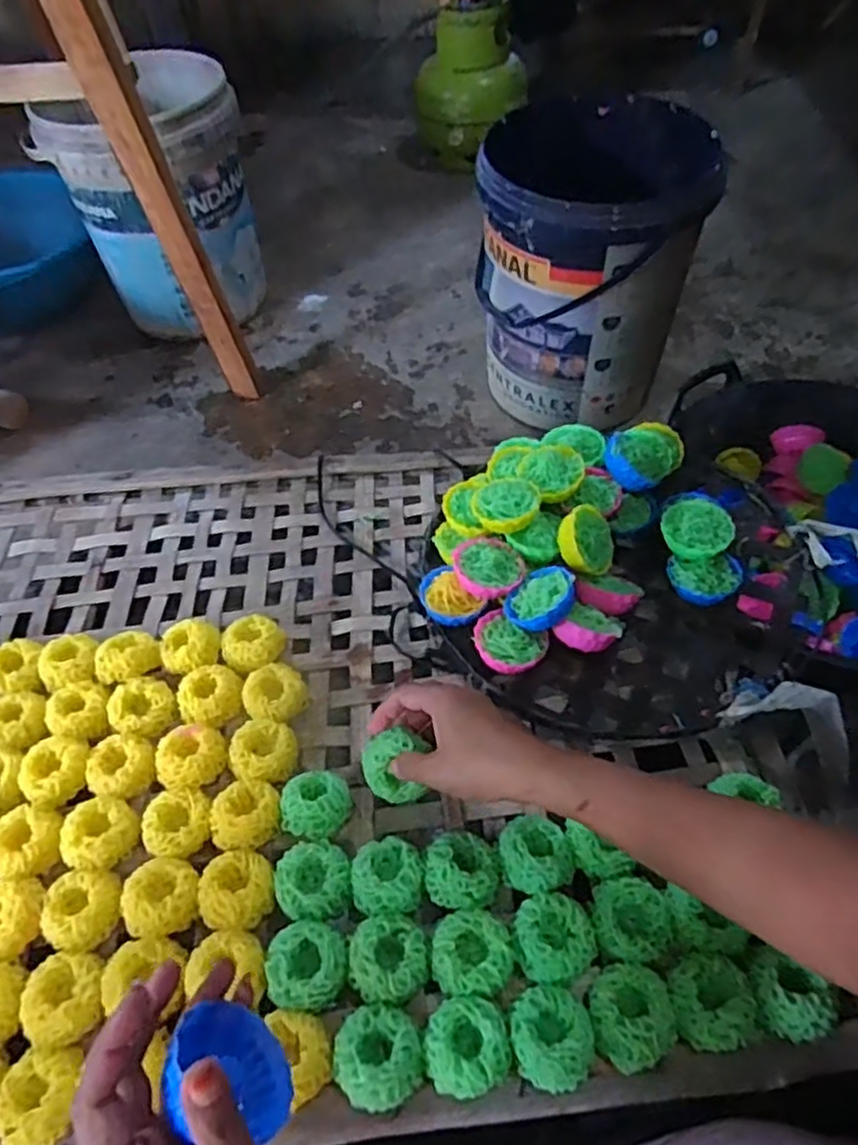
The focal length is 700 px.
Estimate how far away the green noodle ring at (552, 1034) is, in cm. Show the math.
Edges: (553, 986), (553, 1095)
Physical size: about 6.4 cm
Size in pixels = 1095 - 986 = 109 px
Depth = focal length * physical size / size in pixels = 700 * 6.4 / 109 = 41.1 cm
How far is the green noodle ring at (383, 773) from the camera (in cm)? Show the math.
Edges: (396, 726), (396, 805)
Physical size: about 5.8 cm
Size in pixels = 805 - 726 = 79 px
Depth = focal length * physical size / size in pixels = 700 * 5.8 / 79 = 51.4 cm
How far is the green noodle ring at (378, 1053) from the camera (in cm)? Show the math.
Edges: (378, 1005), (378, 1115)
Physical size: about 6.5 cm
Size in pixels = 1115 - 1005 = 110 px
Depth = focal length * physical size / size in pixels = 700 * 6.5 / 110 = 41.4 cm
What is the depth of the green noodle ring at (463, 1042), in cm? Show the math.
Edges: (467, 997), (467, 1100)
Physical size: about 6.2 cm
Size in pixels = 1100 - 997 = 103 px
Depth = focal length * physical size / size in pixels = 700 * 6.2 / 103 = 42.1 cm
